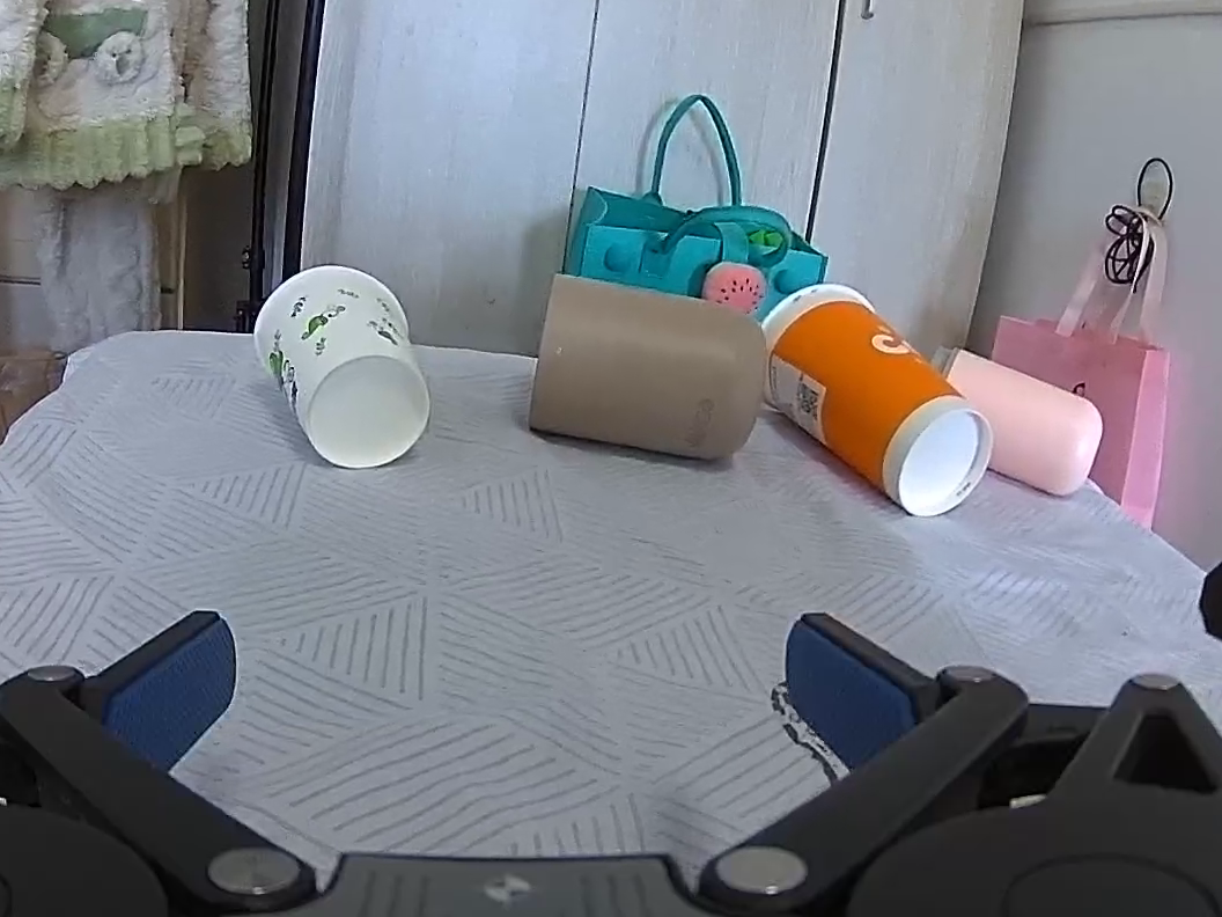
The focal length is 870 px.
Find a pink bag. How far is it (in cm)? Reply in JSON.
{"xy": [1117, 369], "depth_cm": 82.9}
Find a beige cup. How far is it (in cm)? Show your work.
Position in the image: (641, 369)
Endpoints: (539, 351), (761, 390)
Span in the image = √((761 − 539)² + (390 − 351)²) = 225 px
Actual span ≈ 10.1 cm
Distance = focal length × actual span ÷ span in the image = 870 × 10.1 ÷ 225 = 39.1 cm
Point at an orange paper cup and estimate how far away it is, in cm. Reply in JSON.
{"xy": [847, 380], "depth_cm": 40.4}
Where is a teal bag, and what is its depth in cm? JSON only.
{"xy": [628, 239], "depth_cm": 89.8}
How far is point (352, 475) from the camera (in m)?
0.338
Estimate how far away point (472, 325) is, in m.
1.106
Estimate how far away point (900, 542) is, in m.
0.342
